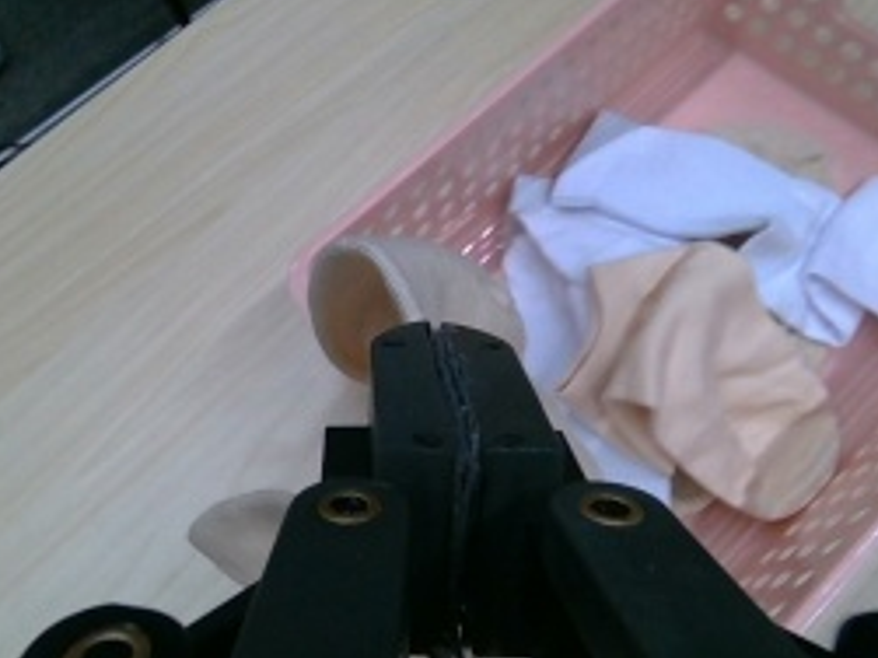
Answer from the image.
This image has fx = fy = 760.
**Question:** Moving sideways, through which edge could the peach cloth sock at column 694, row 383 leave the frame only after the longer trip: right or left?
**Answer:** left

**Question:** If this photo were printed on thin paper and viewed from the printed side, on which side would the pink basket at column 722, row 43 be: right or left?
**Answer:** right

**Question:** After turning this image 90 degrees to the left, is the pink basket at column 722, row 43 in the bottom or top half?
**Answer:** top

